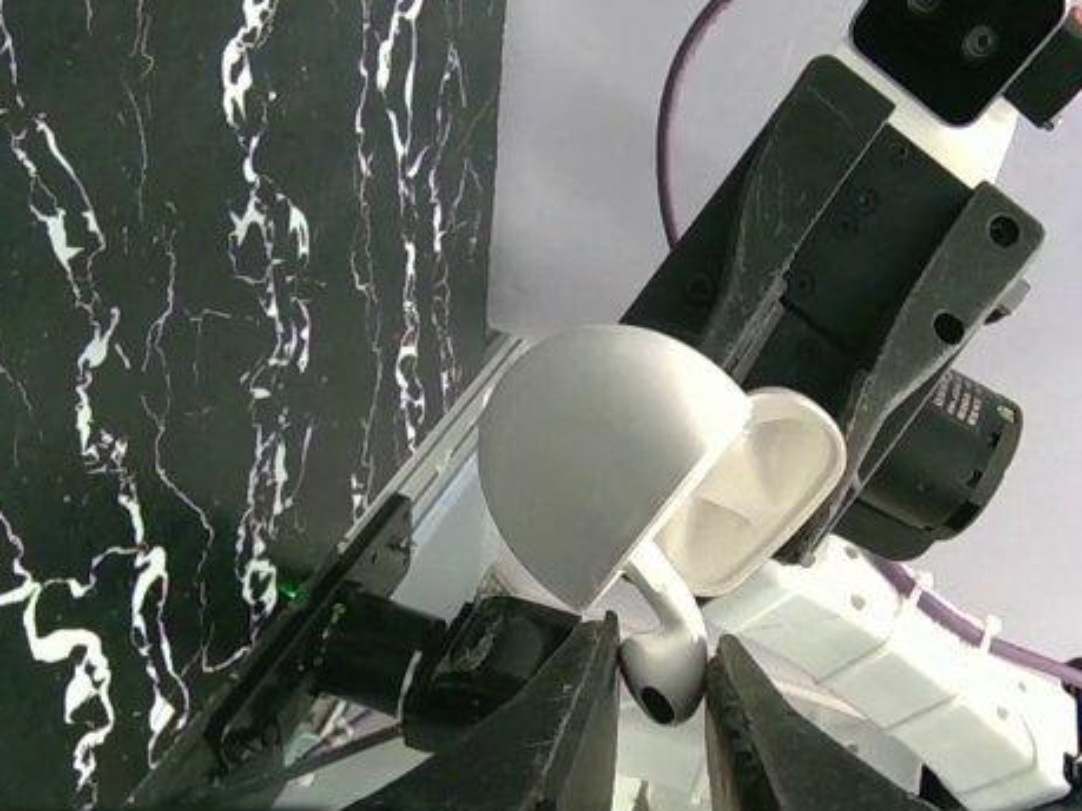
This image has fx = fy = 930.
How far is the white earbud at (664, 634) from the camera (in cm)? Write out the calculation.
Physical size ≈ 2.6 cm
Opposite edges: (660, 722), (669, 564)
Size in pixels = √((669 − 660)² + (722 − 564)²) = 158 px
Depth = focal length × physical size / size in pixels = 930 × 2.6 / 158 = 15.3 cm
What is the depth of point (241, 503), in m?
0.405
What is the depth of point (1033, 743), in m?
0.400
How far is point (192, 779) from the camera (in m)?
0.437
